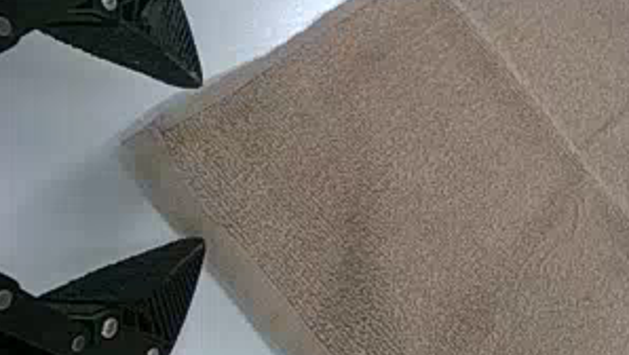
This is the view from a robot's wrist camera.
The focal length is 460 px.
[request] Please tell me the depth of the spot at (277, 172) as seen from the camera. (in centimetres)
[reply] Roughly 22.1 centimetres from the viewpoint.
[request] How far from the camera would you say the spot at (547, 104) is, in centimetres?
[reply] That's 27.0 centimetres.
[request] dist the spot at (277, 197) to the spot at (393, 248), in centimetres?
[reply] Estimated: 6.1 centimetres.
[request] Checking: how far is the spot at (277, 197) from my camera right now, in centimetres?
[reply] It's about 21.8 centimetres away.
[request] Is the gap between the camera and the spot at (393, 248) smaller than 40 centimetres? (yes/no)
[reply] Yes.
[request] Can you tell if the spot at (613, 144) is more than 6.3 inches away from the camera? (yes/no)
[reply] Yes.
